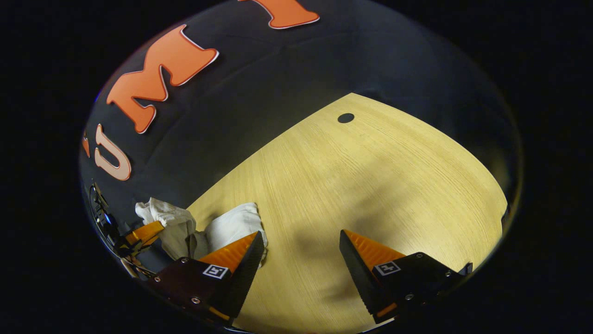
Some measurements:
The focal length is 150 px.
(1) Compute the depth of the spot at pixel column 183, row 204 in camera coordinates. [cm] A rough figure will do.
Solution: Roughly 61 centimeters.
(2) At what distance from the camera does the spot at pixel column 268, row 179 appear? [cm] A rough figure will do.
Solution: Roughly 44 centimeters.
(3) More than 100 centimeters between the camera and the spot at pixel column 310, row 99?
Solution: No.
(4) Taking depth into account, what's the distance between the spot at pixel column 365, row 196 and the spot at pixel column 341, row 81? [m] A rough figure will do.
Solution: Roughly 0.46 meters.
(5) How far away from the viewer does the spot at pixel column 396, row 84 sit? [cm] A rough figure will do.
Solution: Roughly 34 centimeters.
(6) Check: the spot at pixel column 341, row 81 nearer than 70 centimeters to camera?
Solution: Yes.
